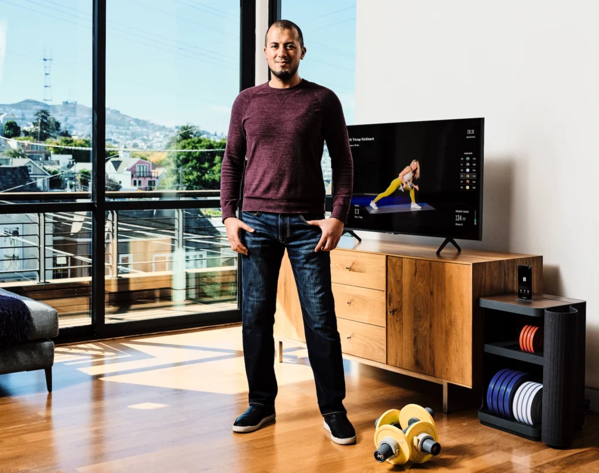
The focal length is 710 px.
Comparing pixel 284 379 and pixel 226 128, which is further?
pixel 226 128

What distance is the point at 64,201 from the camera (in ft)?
13.6

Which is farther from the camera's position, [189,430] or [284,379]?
[284,379]

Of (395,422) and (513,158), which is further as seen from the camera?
(513,158)

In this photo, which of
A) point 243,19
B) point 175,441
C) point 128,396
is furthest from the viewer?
point 243,19

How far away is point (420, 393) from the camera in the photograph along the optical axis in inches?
127

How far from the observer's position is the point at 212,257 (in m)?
4.81

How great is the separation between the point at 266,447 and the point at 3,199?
2.33 metres

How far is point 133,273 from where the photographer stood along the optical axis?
447 centimetres

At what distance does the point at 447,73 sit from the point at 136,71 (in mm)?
1961

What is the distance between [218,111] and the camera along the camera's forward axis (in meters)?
4.76

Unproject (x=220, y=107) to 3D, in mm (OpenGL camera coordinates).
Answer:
(-530, 869, -4773)

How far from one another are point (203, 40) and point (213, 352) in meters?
2.08

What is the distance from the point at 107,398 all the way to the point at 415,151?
1.77 m

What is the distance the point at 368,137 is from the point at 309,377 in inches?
47.9

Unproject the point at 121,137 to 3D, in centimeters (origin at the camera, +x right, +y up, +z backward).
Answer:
(-109, 61, -436)

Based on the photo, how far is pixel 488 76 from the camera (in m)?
3.35

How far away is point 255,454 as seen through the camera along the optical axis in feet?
7.95

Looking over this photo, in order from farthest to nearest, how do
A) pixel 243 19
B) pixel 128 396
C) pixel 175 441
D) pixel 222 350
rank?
pixel 243 19 > pixel 222 350 > pixel 128 396 > pixel 175 441

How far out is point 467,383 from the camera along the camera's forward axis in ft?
9.32

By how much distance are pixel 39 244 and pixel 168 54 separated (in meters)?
1.45

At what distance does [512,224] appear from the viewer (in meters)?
3.29

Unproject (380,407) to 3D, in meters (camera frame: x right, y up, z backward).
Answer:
(0.34, -0.72, -3.00)
